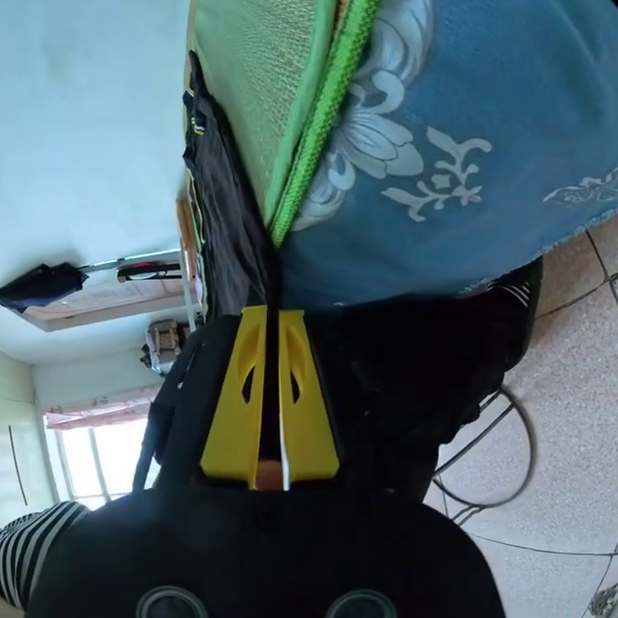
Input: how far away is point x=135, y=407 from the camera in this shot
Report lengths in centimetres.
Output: Maybe 330.4 cm.
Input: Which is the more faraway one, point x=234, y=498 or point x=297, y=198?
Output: Point x=297, y=198, by depth.
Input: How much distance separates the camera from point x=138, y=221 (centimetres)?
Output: The depth is 148.0 cm.
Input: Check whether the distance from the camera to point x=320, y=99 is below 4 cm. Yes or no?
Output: No.
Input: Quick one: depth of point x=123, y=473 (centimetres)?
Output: 310.1 cm.
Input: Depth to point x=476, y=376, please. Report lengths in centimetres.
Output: Roughly 30.4 cm.
